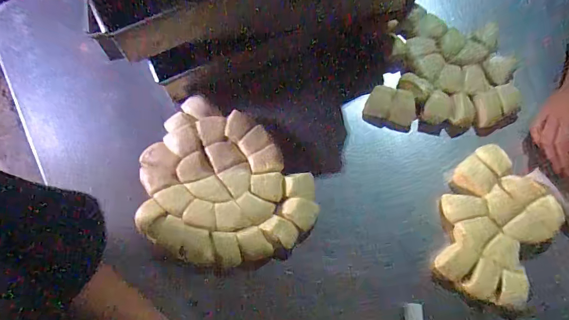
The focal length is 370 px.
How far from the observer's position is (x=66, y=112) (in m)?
0.583

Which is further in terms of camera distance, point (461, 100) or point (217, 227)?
point (461, 100)

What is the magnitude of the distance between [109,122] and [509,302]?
615 mm

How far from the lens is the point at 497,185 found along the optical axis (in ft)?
1.687

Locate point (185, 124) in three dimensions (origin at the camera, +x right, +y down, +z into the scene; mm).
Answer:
(-144, -52, 544)

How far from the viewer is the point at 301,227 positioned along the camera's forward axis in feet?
1.644

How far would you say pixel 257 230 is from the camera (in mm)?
497

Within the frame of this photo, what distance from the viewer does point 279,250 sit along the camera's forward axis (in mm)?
495

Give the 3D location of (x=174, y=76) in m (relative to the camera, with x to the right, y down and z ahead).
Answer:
(-0.153, -0.116, 0.518)

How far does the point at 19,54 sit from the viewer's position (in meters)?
0.549

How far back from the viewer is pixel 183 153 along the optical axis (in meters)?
0.526

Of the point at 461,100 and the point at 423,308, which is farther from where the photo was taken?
the point at 461,100

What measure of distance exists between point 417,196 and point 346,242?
0.407 ft

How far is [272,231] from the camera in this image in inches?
19.57

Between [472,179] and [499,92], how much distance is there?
0.148 m

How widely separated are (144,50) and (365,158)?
0.340 metres

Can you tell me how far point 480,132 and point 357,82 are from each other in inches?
8.43

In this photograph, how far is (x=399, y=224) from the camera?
0.518 meters

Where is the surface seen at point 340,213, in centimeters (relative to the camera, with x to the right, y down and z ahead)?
(7.8, 7.4, 52.0)

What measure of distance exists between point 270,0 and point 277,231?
289 mm
